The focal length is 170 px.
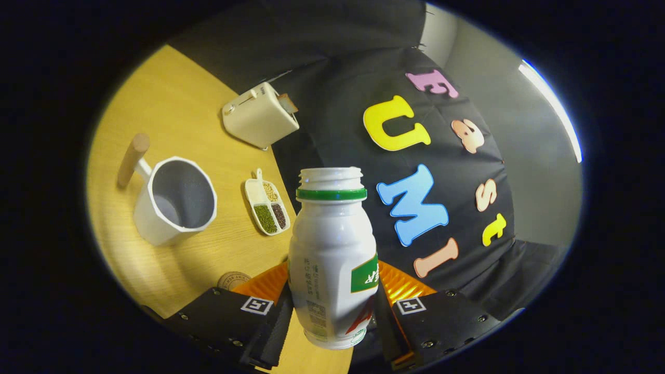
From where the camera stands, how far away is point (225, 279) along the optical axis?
7.18 inches

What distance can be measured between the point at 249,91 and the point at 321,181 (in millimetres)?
486

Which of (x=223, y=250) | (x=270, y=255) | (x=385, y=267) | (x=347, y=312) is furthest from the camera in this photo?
(x=270, y=255)

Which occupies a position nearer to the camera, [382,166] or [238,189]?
[238,189]

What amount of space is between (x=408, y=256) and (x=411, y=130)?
26.30 inches

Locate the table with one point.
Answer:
[172, 104]

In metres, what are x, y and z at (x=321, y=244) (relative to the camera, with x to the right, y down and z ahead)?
(-0.007, 0.028, 0.079)

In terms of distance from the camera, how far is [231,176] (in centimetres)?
34.1

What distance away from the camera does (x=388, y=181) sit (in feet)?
2.299

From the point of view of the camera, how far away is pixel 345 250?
79 mm

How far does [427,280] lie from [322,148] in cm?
90.6

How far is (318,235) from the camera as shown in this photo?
81 mm

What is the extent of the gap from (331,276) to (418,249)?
74.8 centimetres

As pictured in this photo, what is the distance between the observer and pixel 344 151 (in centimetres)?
72.4

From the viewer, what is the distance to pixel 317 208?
0.276 feet

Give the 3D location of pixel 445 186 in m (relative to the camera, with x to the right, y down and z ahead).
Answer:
(0.505, -0.040, 0.670)

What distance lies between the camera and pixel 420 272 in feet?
2.194

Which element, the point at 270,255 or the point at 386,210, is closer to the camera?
the point at 270,255
